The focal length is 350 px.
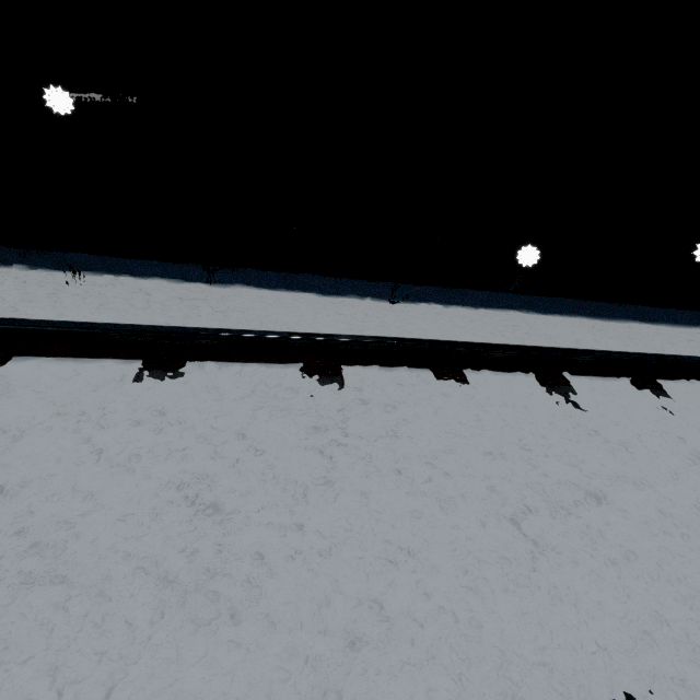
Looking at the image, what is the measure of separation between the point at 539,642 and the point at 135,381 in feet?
7.32

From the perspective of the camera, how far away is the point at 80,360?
6.79 ft

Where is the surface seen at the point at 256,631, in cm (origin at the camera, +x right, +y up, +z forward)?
(-31, -93, 115)

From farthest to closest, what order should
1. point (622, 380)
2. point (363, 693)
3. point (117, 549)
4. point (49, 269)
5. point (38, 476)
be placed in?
point (49, 269), point (622, 380), point (38, 476), point (117, 549), point (363, 693)

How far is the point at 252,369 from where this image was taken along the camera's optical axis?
7.38ft

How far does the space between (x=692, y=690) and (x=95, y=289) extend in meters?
3.95

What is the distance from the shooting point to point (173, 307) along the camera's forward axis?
8.82 feet

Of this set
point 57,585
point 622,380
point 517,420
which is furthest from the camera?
point 622,380

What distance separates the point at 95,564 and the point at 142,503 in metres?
0.25

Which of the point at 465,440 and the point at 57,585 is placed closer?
the point at 57,585

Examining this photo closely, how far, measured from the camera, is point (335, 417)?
202 cm

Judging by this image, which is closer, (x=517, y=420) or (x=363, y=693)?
(x=363, y=693)

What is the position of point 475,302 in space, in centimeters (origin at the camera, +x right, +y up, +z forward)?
(144, 55, 402)

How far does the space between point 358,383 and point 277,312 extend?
41.0 inches

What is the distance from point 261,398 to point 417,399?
0.97 metres

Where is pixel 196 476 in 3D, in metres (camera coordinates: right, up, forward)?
(-0.70, -0.58, 1.60)

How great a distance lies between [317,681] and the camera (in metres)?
1.07

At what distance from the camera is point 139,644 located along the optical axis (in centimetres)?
108

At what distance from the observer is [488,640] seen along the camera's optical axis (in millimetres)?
1230

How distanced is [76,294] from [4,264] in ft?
3.68

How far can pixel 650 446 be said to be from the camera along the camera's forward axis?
2260 millimetres

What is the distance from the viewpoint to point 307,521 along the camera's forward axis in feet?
4.96
